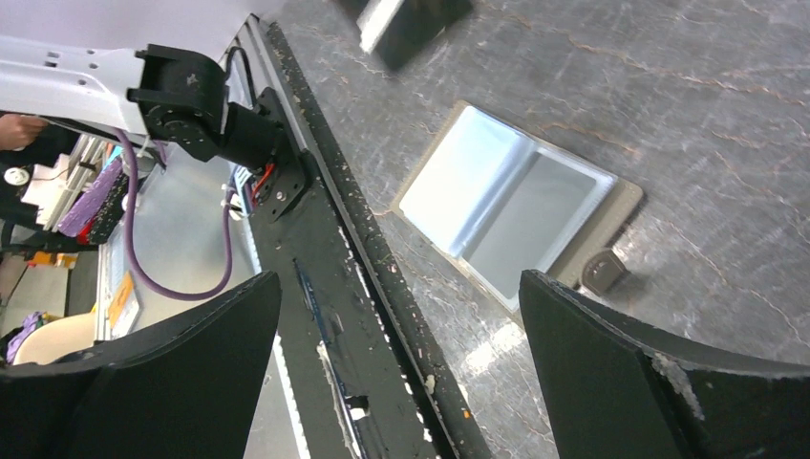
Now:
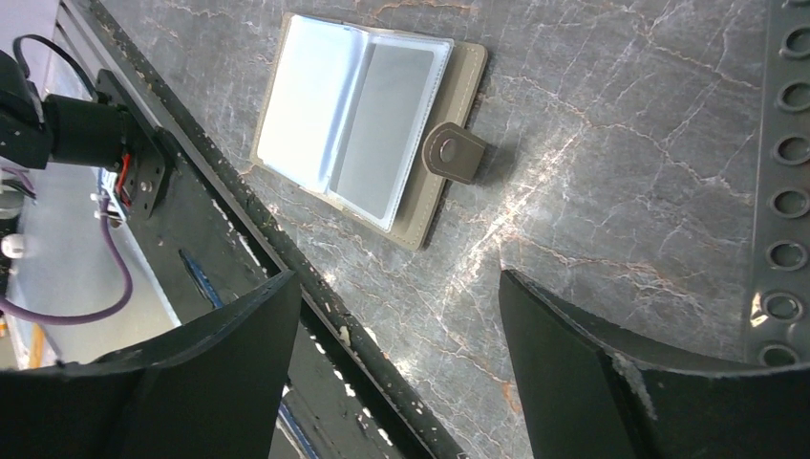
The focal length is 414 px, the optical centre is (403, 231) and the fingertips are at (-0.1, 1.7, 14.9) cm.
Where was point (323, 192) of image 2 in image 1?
[454, 257]
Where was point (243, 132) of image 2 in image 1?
[387, 180]
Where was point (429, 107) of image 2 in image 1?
[581, 223]
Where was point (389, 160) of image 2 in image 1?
[530, 252]
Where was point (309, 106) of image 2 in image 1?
[464, 183]
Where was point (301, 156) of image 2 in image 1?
[441, 219]
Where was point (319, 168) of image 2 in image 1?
[456, 236]
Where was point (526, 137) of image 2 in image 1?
[661, 273]
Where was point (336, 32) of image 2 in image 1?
[505, 131]
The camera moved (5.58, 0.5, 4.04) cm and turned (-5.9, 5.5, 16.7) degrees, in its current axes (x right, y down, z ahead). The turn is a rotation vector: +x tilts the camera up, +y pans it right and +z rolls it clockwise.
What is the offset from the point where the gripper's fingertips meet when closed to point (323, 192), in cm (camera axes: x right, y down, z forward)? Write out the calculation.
Same point in image 1: (454, 257)
Lens distortion: small
With the camera's turn undone = (454, 257) rotated by (5.9, -5.5, -16.7) degrees = (414, 205)
Disparity in x = 414 - 323 = 91 px
Pixels from centre = 414 - 403 = 11 px
Depth = (focal length × move right - pixels from centre × move ahead) / disparity = (414 × 5.58 - 11 × 4.04) / 91 = (2310.12 - 44.44) / 91 = 2265.68 / 91 = 24.9 cm
Right of the camera = (x - centre x) × depth / focal length = (323 - 403) × 24.9 / 414 = -4.8 cm
Down from the camera = (y - centre y) × depth / focal length = (192 - 231) × 24.9 / 414 = -2.3 cm
Offset = (right, down, depth) - fingertips = (-4.8, -2.3, 24.9) - (-0.1, 1.7, 14.9) = (-4.7, -4.0, 10.0) cm
If I closed now, would that point be between the fingertips? no
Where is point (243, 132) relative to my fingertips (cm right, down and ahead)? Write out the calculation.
Same point in image 1: (387, 180)
Lens distortion: small
With the camera's turn undone = (387, 180) rotated by (5.9, -5.5, -16.7) degrees = (326, 149)
Disparity in x = 326 - 243 = 83 px
Pixels from centre = 326 - 403 = -77 px
Depth = (focal length × move right - pixels from centre × move ahead) / disparity = (414 × 5.58 - (-77) × 4.04) / 83 = (2310.12 - (-311.08)) / 83 = 2621.2 / 83 = 31.6 cm
Right of the camera = (x - centre x) × depth / focal length = (243 - 403) × 31.6 / 414 = -12.2 cm
Down from the camera = (y - centre y) × depth / focal length = (132 - 231) × 31.6 / 414 = -7.6 cm
Offset = (right, down, depth) - fingertips = (-12.2, -7.6, 31.6) - (-0.1, 1.7, 14.9) = (-12.1, -9.3, 16.7) cm
If I closed now, would that point be between the fingertips? no
